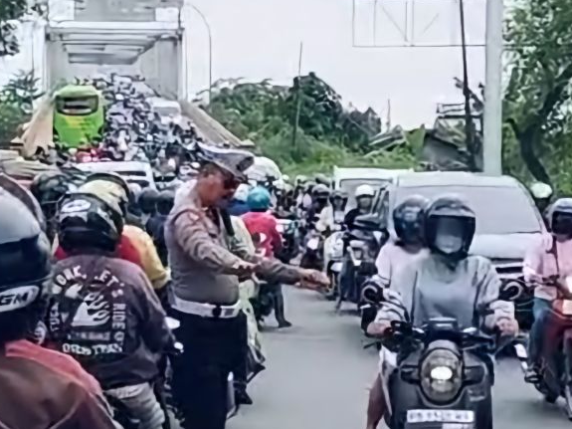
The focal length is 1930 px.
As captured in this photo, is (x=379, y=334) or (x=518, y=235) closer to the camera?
(x=379, y=334)

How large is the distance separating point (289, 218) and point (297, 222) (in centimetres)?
157

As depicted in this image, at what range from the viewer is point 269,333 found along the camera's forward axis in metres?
22.6

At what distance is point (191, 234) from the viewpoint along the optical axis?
29.7 ft

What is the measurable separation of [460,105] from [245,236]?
3452 centimetres

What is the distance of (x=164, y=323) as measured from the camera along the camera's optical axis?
25.9 feet

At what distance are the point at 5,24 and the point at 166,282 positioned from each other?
38.6 m

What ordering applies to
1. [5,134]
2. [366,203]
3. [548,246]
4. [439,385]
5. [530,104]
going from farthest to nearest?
1. [5,134]
2. [530,104]
3. [366,203]
4. [548,246]
5. [439,385]

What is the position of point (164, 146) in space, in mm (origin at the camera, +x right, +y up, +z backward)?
(-2363, 1318, -37536)

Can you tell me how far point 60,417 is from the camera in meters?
3.24

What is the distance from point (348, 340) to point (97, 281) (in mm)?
14327

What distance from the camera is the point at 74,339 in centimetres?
778

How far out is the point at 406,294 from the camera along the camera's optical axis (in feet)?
30.0

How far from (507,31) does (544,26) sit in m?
0.88

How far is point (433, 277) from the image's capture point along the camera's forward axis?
9.07 meters

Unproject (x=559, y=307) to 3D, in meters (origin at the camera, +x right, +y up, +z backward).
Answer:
(1.98, -0.67, -14.07)

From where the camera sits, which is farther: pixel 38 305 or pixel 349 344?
pixel 349 344

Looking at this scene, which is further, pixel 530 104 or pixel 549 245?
pixel 530 104

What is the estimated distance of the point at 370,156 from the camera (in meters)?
72.1

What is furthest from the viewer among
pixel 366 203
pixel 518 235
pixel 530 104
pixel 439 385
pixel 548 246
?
pixel 530 104

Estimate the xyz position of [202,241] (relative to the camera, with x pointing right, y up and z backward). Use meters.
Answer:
(-0.39, -0.13, -9.04)

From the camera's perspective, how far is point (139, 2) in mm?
62311

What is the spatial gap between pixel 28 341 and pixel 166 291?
269 inches
